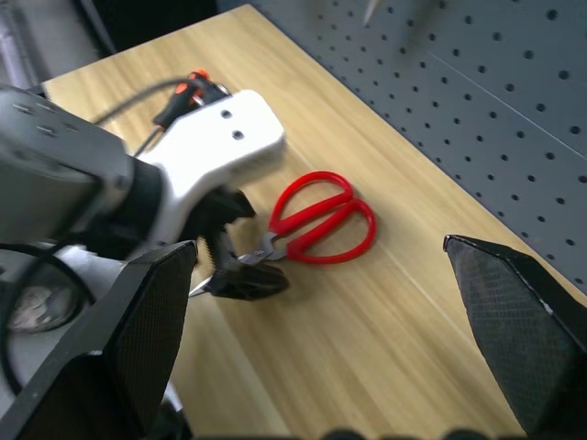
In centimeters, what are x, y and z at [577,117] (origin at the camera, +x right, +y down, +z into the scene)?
(17.3, -6.1, 21.4)

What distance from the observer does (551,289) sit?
0.228ft

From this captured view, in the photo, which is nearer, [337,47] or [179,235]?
[179,235]

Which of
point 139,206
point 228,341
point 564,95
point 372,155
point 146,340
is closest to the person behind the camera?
point 146,340

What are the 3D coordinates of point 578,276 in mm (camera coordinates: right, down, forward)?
(219, 43, 270)

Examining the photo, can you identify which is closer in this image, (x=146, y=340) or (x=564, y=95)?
(x=146, y=340)

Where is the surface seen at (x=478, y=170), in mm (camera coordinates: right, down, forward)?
(158, -42, 300)

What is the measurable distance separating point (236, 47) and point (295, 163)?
8.00 inches

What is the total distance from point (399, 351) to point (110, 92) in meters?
0.408

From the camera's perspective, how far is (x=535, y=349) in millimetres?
68

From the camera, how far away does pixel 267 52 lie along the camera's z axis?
440 mm

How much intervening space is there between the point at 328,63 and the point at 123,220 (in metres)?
0.317

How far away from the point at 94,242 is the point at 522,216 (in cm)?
30.1

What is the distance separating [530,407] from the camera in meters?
0.070

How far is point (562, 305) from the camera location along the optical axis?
0.216 feet

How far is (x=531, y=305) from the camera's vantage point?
0.070 metres

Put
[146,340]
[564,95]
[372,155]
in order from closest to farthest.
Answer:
[146,340], [564,95], [372,155]

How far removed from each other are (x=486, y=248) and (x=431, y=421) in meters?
0.199

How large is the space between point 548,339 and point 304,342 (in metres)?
0.211

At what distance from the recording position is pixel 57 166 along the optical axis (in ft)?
0.463

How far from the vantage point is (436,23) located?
0.861 ft

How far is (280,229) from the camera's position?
0.982 feet

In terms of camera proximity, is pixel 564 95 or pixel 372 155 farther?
pixel 372 155
